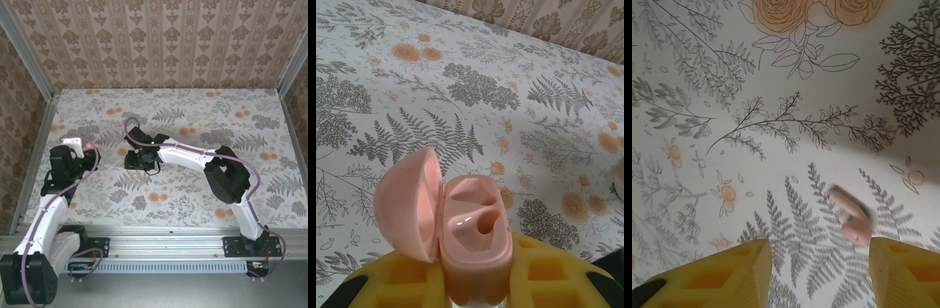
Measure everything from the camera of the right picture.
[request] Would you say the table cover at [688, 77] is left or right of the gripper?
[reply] Left, as far as I can tell.
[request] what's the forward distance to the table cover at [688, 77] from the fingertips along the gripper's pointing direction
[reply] 10.9 cm in the pointing direction.
